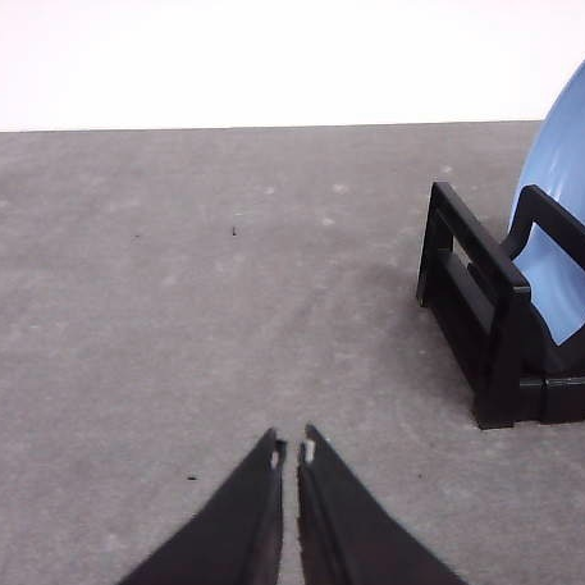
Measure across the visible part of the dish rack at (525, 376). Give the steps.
Actual size: about 12.8 cm
Edges: (538, 187), (556, 422)
Size in pixels = sqrt((556 - 538)^2 + (422 - 187)^2) = 236 px
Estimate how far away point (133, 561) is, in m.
0.226
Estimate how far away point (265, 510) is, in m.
0.089
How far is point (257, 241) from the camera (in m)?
0.448
